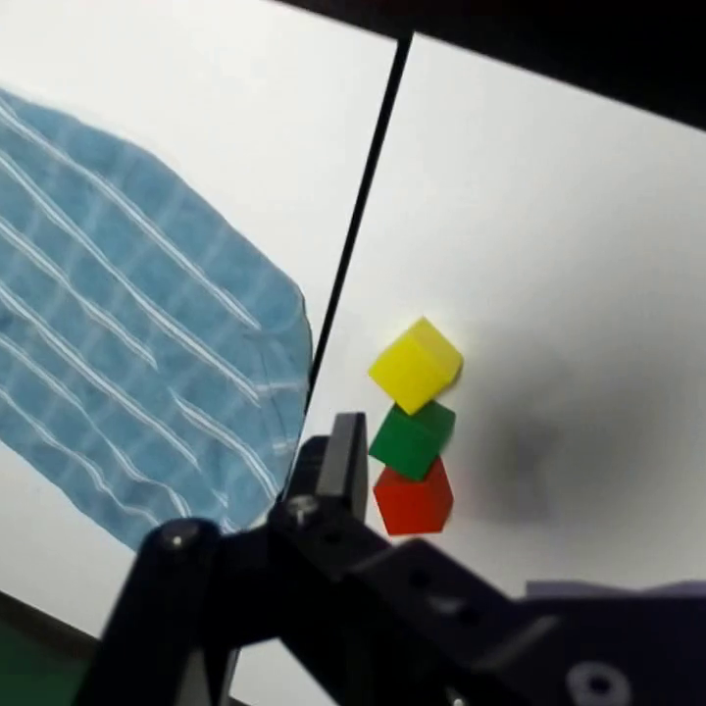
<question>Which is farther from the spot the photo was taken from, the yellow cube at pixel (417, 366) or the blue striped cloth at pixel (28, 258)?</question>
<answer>the blue striped cloth</answer>
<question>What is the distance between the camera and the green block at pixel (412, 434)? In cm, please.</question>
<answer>~53.3 cm</answer>
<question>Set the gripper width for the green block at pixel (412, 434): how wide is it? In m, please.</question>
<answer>~0.050 m</answer>
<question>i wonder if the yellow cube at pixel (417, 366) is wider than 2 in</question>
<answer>yes</answer>
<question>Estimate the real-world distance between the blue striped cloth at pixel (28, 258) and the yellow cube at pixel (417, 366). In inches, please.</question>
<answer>~15.5 in</answer>
